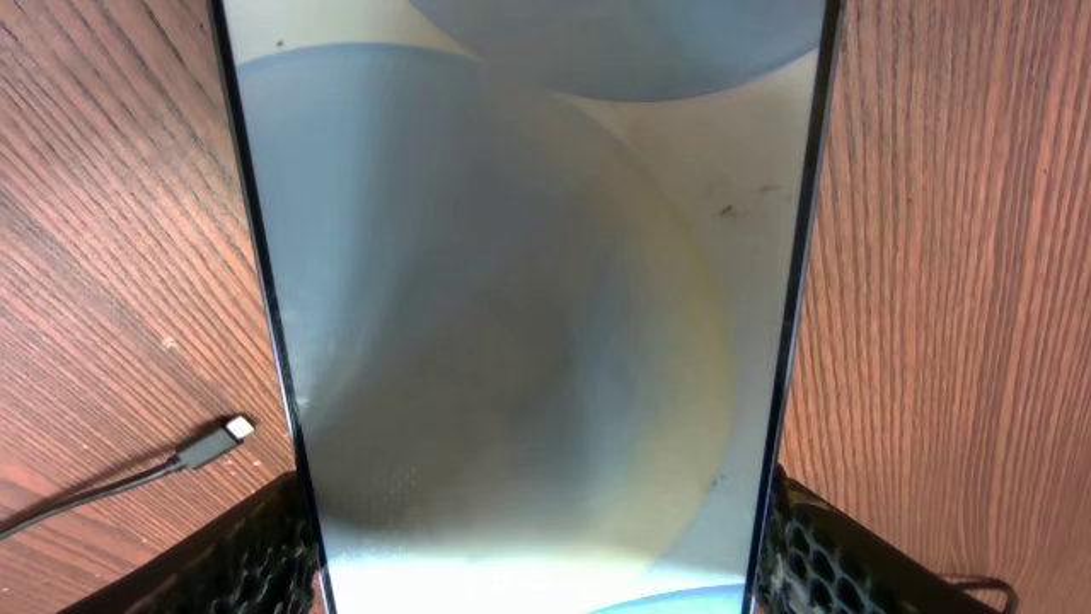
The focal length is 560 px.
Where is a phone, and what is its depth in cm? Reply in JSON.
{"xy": [529, 162], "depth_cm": 6.7}
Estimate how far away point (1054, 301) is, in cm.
20.4
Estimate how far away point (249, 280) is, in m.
0.174
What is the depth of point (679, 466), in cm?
8.1
